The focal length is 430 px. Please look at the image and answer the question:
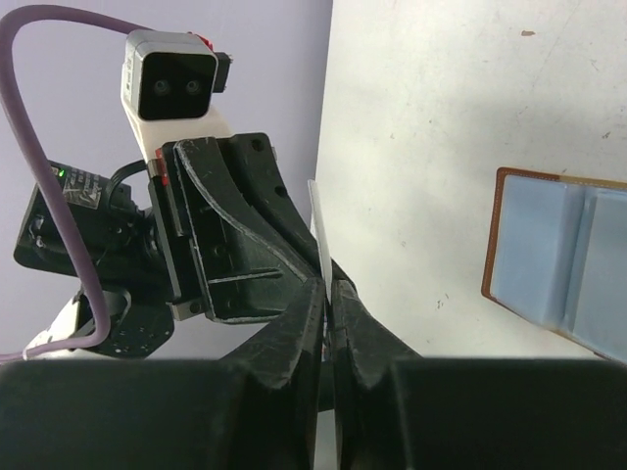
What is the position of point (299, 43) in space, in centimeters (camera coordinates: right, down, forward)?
(-2.1, -30.2, 67.0)

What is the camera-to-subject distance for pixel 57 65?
585 mm

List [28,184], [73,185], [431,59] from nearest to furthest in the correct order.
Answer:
1. [73,185]
2. [431,59]
3. [28,184]

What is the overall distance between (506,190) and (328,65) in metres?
0.417

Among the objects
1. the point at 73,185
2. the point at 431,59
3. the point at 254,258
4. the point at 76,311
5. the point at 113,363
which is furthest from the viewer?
the point at 431,59

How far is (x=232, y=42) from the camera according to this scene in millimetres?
642

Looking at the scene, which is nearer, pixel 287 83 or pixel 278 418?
pixel 278 418

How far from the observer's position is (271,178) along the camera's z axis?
23.9 cm

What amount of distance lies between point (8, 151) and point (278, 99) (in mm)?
391

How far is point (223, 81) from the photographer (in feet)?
0.845

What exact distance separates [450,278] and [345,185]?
25.3 centimetres

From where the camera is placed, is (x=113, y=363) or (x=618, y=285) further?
(x=618, y=285)

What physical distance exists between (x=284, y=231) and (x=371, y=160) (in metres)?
0.335

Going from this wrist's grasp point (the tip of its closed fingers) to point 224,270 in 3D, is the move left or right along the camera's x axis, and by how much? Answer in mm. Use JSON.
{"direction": "left", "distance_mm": 52}

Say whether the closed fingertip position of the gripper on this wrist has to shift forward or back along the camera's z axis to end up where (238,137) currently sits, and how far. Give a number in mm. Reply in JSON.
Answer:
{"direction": "forward", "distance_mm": 91}

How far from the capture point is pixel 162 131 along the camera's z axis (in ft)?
0.799

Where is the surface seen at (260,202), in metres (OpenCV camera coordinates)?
(-0.027, -0.017, 0.224)

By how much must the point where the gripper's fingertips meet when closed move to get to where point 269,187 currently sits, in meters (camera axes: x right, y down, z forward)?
(-0.028, -0.044, 0.084)

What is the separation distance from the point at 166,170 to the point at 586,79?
0.836 ft

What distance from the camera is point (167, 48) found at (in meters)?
0.221

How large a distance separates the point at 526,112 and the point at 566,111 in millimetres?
34

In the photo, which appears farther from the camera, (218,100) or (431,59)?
(218,100)

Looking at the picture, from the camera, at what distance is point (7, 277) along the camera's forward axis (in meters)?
0.660

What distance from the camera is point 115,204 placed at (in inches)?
10.97

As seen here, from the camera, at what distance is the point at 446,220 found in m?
0.389

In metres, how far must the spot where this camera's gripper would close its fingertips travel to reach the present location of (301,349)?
0.066

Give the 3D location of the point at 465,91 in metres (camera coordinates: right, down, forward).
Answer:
(0.130, -0.123, 0.356)
